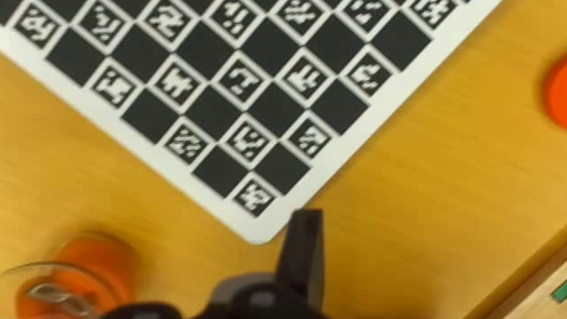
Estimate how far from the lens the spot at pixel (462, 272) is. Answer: 32.6cm
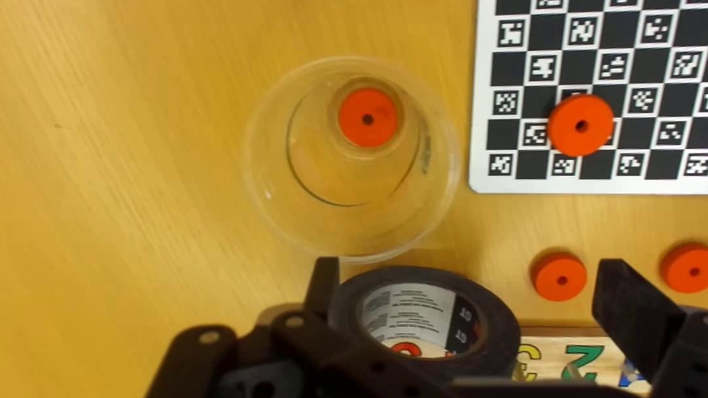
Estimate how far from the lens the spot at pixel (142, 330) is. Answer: 39.2cm
